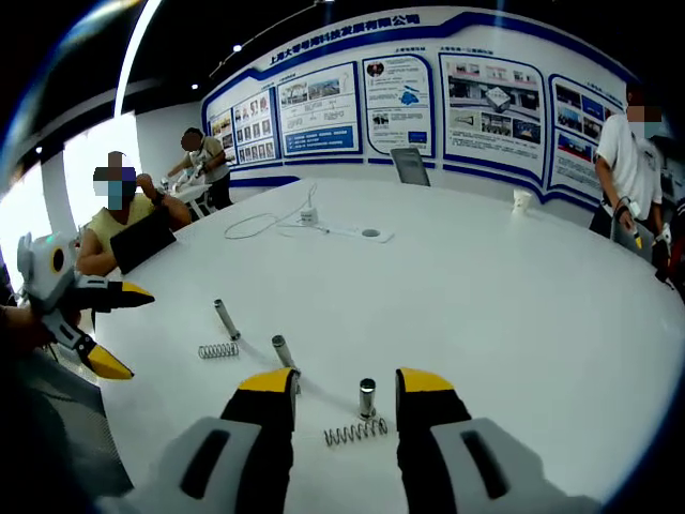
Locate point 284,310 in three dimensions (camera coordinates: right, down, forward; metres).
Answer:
(-0.086, 0.062, 0.296)

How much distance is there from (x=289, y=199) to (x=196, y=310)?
24.03 inches

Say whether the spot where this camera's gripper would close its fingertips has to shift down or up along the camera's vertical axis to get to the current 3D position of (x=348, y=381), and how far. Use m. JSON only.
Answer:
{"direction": "down", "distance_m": 0.053}

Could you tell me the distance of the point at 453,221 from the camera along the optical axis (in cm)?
55.1

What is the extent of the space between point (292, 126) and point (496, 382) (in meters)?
3.023

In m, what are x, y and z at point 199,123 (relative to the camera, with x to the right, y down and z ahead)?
(-3.039, -2.919, 3.217)

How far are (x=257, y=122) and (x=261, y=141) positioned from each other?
12.66 inches

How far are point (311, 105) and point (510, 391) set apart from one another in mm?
2837

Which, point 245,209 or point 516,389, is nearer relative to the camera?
point 516,389

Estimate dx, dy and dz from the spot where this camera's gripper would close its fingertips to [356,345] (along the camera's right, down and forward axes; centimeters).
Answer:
(0.7, 2.8, 11.4)

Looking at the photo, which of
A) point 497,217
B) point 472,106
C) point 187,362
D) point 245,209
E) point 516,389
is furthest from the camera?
point 472,106

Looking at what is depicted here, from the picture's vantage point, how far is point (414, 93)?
60.46 inches

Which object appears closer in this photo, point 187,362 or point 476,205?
point 187,362

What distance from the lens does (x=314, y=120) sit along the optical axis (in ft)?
7.264

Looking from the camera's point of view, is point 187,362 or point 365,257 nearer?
point 187,362

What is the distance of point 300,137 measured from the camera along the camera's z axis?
7.989 feet

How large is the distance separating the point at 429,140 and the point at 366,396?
7.011 feet

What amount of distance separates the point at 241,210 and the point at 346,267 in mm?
585

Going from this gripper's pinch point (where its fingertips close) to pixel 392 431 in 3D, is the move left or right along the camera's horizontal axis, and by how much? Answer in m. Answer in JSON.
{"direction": "right", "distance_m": 0.035}

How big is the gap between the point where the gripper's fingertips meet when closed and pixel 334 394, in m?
0.089

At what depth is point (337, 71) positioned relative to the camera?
1.728 meters

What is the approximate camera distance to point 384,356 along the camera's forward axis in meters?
0.224

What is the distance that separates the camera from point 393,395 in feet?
0.597

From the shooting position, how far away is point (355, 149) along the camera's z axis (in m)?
2.173

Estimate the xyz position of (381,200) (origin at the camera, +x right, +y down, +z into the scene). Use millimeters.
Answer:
(117, -214, 726)

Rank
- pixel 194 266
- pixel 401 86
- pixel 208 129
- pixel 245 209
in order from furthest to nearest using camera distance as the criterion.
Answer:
pixel 208 129
pixel 401 86
pixel 245 209
pixel 194 266

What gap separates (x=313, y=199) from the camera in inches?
30.80
